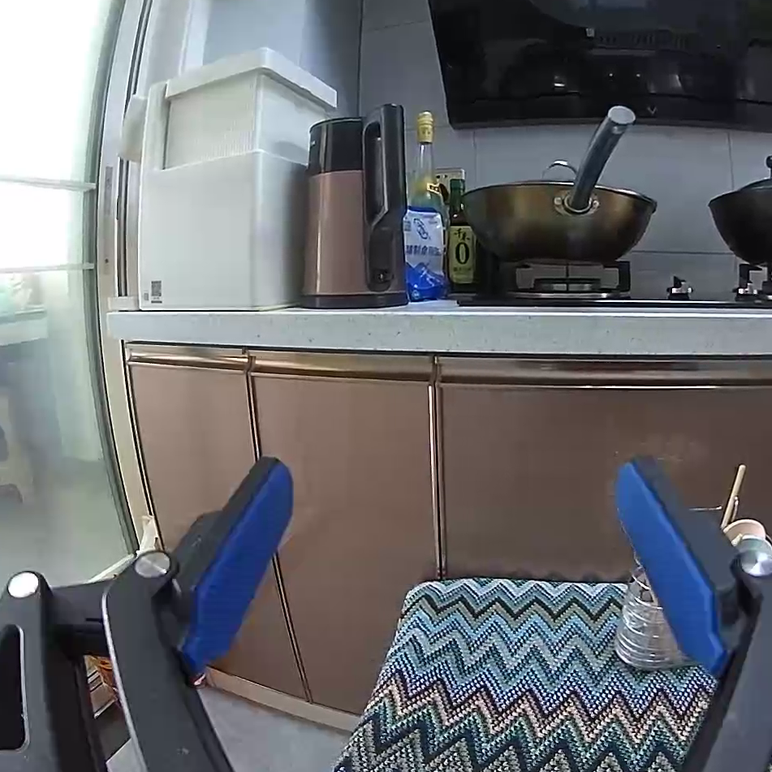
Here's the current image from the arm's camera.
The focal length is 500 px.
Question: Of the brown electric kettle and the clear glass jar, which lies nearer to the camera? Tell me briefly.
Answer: It looks like the clear glass jar is nearer.

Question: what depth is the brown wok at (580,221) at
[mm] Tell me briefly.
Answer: It's 684 mm away.

